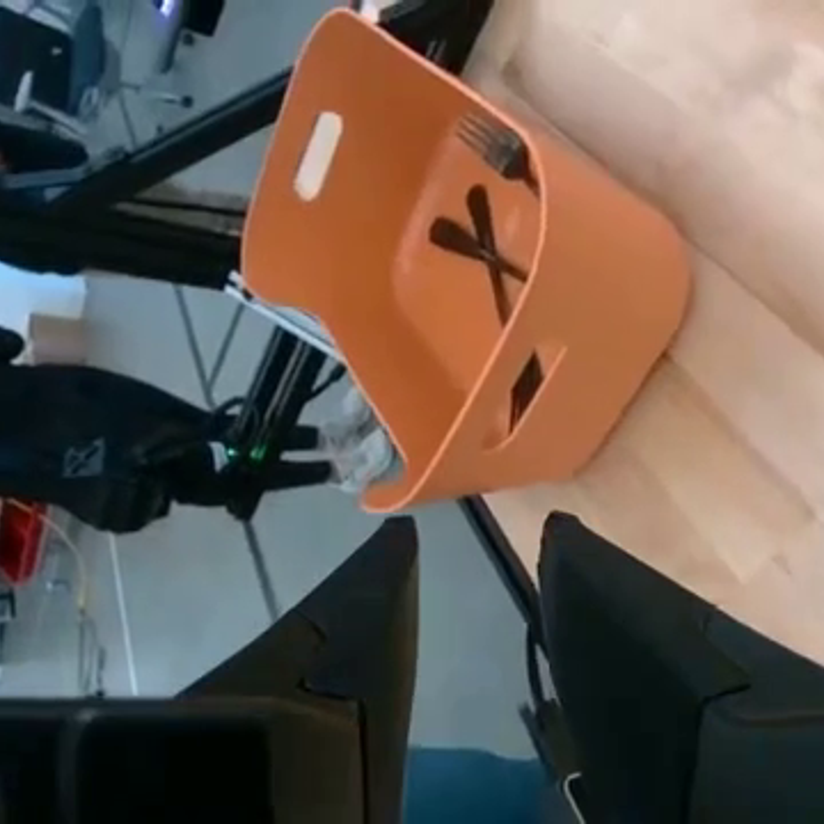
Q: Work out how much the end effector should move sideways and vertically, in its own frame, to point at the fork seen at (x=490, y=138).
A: Right: 3.8 centimeters and up: 5.6 centimeters.
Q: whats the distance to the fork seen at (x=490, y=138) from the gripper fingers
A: Approx. 42.3 centimeters.
